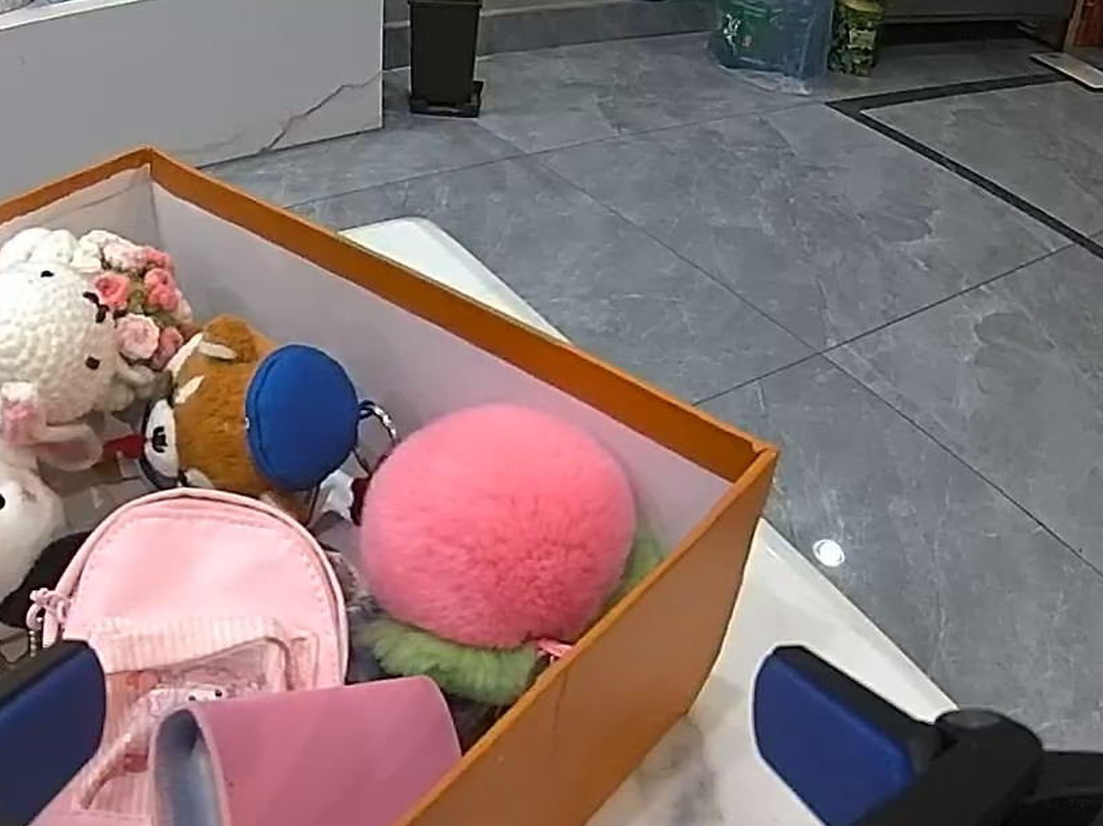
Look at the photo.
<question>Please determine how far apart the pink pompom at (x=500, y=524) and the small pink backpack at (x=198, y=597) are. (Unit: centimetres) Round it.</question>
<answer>About 9 centimetres.</answer>
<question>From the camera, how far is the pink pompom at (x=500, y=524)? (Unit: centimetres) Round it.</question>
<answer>About 28 centimetres.</answer>
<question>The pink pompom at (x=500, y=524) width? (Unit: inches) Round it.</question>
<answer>About 3 inches.</answer>
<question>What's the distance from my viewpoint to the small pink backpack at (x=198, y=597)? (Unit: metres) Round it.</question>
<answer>About 0.28 metres.</answer>
